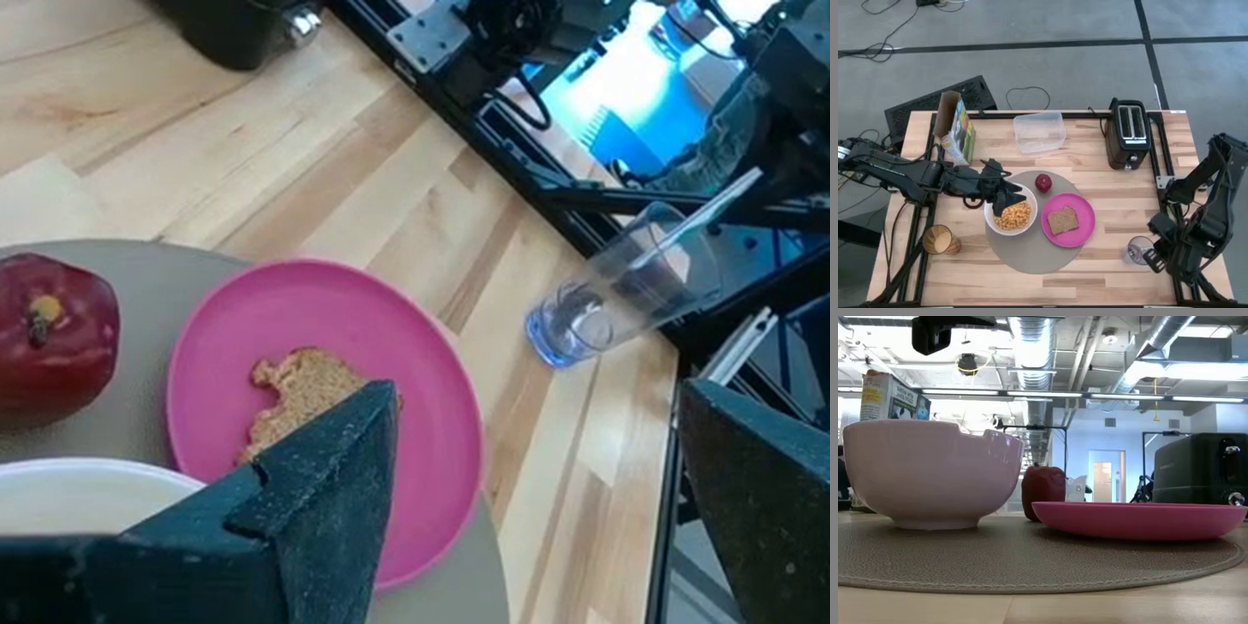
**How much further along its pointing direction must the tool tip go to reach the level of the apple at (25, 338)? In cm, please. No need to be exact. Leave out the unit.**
12

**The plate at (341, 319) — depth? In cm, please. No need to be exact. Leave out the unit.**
42

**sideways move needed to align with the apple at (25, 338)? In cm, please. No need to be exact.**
left: 18

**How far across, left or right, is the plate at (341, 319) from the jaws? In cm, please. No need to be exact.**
left: 10

